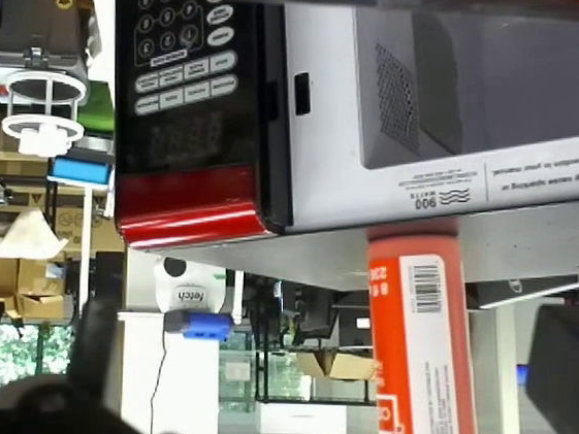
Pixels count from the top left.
the surface at <1, 27> further from lens than the surface at <368, 85>
(1) Yes (2) No
Answer: 1
How far is the orange-red bottle at <424, 363> from where the picture was taken?
(1) 71 centimetres (2) 40 centimetres
Answer: 2
Distance of the microwave at <193, 209> from the lens?
(1) 41 centimetres (2) 88 centimetres
Answer: 1
